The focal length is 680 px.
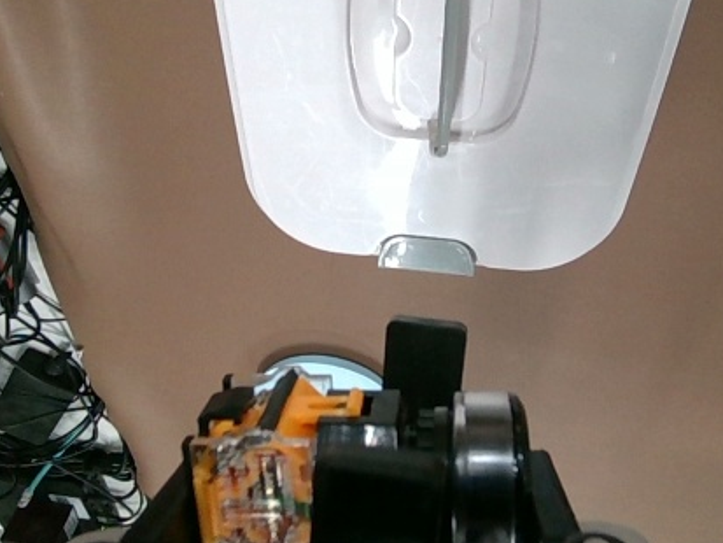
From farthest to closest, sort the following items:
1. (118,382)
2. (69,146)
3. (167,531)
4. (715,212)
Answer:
(118,382), (69,146), (715,212), (167,531)

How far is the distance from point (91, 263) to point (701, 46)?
0.62 meters

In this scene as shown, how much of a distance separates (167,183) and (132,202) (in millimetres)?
51

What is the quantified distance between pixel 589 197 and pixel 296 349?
0.47m

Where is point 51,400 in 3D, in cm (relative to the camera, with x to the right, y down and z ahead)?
(-41.3, 17.1, 94.6)

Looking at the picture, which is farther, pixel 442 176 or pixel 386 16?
pixel 442 176

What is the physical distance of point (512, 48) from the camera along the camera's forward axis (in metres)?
0.34

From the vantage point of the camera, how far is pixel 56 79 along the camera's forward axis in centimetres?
58.2

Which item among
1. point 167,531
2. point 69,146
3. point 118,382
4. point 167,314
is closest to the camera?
point 167,531

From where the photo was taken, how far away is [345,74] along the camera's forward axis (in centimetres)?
36.6

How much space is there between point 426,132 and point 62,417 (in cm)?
79.8

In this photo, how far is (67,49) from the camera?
559mm

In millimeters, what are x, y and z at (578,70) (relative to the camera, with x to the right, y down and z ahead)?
(113, -105, 340)

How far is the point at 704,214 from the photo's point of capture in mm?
572

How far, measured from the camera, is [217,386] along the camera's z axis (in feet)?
2.86

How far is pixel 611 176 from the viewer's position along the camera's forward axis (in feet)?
1.25

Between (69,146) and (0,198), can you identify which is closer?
(69,146)

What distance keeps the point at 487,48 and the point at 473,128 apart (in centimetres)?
5.0

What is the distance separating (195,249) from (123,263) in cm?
9.0

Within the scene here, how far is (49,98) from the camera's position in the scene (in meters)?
0.60

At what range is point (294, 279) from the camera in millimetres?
713

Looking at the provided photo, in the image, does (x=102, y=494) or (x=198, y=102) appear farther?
(x=102, y=494)

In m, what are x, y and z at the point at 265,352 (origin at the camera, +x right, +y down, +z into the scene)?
(-0.111, 0.094, 0.810)
